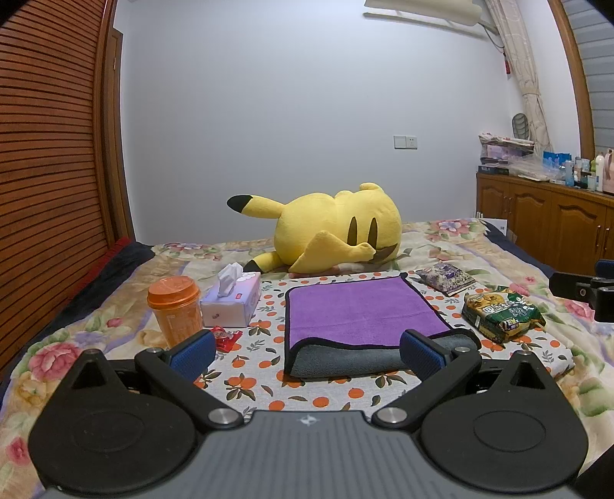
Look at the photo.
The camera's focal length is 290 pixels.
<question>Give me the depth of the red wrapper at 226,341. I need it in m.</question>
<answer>Approximately 0.465 m.</answer>
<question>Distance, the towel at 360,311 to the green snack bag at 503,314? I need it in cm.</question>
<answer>Approximately 27.6 cm.</answer>
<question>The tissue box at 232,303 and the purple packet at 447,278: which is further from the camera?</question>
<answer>The purple packet.</answer>
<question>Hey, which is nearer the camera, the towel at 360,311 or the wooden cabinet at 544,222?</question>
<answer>The towel.</answer>
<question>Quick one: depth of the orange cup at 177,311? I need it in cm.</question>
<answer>Approximately 36.1 cm.</answer>
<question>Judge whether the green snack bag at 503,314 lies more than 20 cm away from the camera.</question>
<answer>Yes.</answer>
